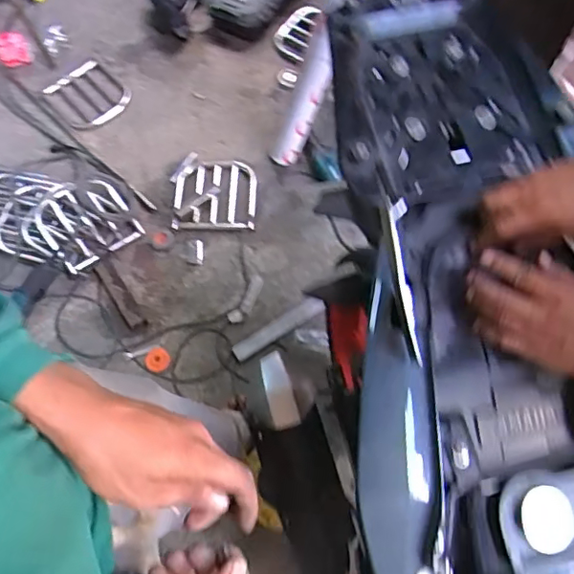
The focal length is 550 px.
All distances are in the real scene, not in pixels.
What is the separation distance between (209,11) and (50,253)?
3.439 feet

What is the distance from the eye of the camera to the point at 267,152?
1721 mm

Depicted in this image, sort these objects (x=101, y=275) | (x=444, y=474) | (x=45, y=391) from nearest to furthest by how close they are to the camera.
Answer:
1. (x=45, y=391)
2. (x=444, y=474)
3. (x=101, y=275)

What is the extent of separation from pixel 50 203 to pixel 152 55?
2.301 ft

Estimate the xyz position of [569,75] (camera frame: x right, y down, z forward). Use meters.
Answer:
(0.525, -0.393, 1.014)

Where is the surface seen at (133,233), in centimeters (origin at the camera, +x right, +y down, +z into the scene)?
(-44.9, -15.5, 159.6)

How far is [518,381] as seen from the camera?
59.1cm

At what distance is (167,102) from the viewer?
1.826m

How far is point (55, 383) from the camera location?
0.373m

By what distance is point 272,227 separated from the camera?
5.367 ft

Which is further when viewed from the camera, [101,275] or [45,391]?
[101,275]

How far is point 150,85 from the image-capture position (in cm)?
187.8

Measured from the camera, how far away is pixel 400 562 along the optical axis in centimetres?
59.2

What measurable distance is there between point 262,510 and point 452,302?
87.9 cm

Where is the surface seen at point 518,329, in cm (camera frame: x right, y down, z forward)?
(22.8, 4.2, 53.7)

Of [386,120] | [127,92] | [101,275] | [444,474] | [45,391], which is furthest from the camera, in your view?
[127,92]

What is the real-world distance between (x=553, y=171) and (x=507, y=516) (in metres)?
0.366

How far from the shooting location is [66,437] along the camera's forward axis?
360 mm

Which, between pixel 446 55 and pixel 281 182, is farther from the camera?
pixel 281 182

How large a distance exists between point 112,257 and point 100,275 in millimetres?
59

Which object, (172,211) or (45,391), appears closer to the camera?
(45,391)

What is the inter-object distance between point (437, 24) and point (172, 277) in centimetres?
108.7

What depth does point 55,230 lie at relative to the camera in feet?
5.234
